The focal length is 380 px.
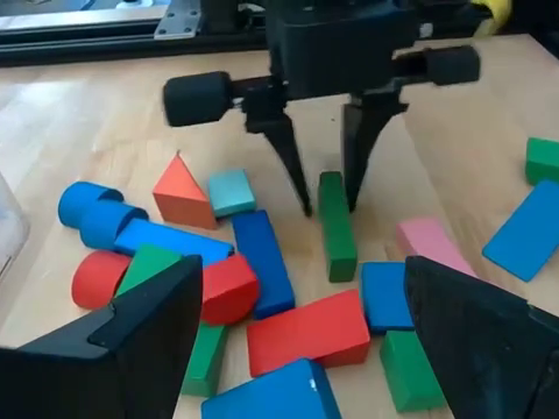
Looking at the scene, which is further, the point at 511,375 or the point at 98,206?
the point at 98,206

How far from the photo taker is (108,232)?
0.794 feet

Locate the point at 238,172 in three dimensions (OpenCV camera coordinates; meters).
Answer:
(-0.030, -0.027, 0.276)

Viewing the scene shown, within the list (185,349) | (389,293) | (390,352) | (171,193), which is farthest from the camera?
(171,193)

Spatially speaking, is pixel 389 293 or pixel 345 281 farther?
pixel 345 281

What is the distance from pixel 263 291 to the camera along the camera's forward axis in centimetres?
21.1

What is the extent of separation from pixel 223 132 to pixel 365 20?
8.12 inches

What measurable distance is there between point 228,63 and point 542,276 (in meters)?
0.37

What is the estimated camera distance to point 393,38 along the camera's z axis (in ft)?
0.53

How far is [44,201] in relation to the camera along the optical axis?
290 mm

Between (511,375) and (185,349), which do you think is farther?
(185,349)

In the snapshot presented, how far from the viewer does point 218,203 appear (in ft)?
0.84

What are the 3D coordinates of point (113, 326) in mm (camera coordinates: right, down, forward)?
(-29, 21, 65)

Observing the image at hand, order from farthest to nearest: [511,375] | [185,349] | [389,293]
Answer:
[389,293], [185,349], [511,375]

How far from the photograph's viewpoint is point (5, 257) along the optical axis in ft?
0.82

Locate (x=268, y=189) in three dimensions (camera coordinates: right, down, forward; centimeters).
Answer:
(-0.9, -1.6, 28.9)

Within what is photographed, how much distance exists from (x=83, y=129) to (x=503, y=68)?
43.1cm

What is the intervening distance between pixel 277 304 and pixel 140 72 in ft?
1.14

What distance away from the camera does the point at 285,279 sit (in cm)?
21.5

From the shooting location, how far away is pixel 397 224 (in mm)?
243

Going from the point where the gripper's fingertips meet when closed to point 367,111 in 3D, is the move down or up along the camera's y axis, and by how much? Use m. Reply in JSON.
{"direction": "up", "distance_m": 0.078}

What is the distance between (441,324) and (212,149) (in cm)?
26.9

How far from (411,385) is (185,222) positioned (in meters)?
0.17

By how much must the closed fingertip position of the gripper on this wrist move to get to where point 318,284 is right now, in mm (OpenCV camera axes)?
(17, 25, 119)

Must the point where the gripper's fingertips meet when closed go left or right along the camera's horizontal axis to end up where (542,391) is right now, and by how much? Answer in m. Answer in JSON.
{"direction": "right", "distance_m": 0.035}

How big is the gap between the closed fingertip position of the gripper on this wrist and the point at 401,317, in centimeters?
10.2

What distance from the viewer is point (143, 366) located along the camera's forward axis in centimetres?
6.8
